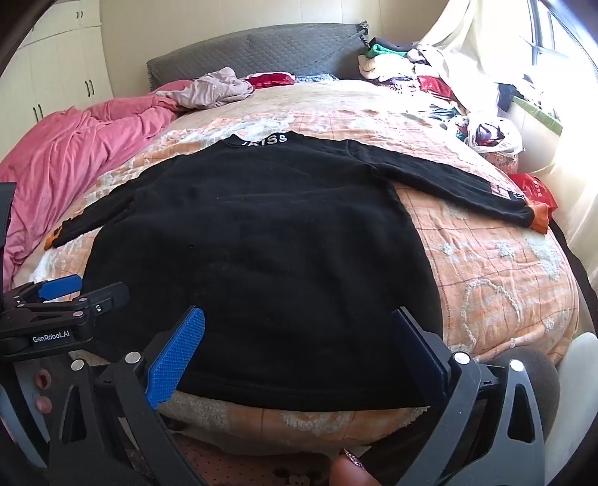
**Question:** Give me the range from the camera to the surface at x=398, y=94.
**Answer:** Its depth is about 1.240 m.

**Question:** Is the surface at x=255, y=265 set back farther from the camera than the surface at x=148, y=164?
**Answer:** No

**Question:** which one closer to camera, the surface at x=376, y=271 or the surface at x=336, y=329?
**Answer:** Closer: the surface at x=336, y=329

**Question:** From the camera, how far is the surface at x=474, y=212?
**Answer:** Approximately 0.253 m.

